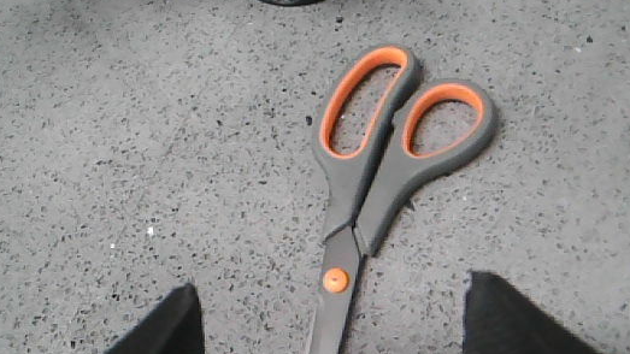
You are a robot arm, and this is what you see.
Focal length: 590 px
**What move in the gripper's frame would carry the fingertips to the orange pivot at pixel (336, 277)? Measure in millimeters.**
1 millimeter right / 54 millimeters down / 105 millimeters forward.

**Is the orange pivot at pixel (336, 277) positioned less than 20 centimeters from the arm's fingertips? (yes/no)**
Yes.

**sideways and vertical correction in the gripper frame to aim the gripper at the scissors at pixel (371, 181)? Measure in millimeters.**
To center the scissors at pixel (371, 181) on the tool axis, the gripper moves 17 millimeters right and 27 millimeters down.

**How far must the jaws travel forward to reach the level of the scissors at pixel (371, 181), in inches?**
5.5 inches.

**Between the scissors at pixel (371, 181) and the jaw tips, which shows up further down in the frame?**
In the frame, the jaw tips appear further down.

